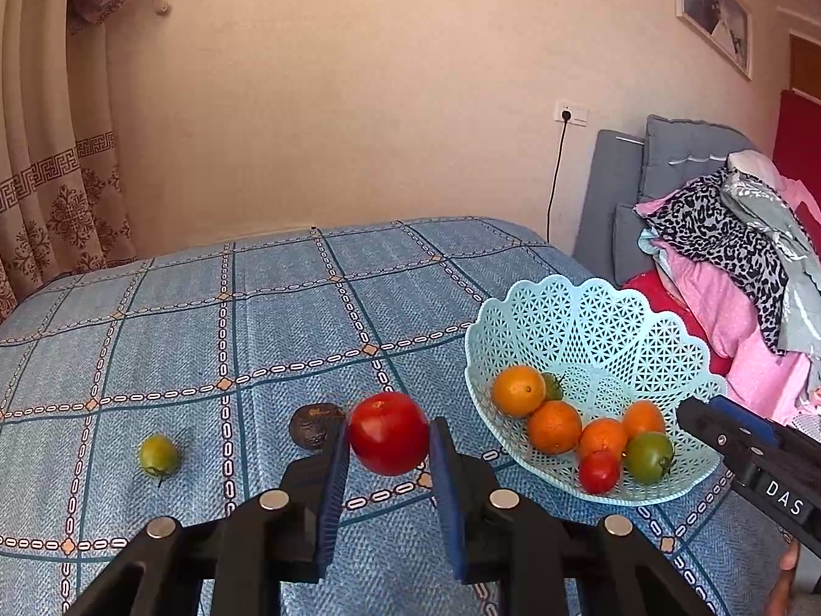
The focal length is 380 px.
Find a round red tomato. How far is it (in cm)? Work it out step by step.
Pixel: (389, 434)
Endpoints: (370, 396), (408, 471)
Apparent span = √((408 - 370)² + (471 - 396)²) = 84 px
True span ≈ 2.9 cm
Depth = focal length · true span / apparent span = 380 · 2.9 / 84 = 13.1 cm
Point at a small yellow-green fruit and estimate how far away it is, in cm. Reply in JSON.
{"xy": [159, 454], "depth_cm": 20.8}
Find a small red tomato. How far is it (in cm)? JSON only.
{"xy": [599, 471], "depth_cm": 18.8}
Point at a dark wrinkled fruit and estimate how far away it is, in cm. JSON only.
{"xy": [317, 424], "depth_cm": 23.3}
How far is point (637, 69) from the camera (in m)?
1.040
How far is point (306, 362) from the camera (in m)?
0.314
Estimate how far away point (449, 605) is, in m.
0.166
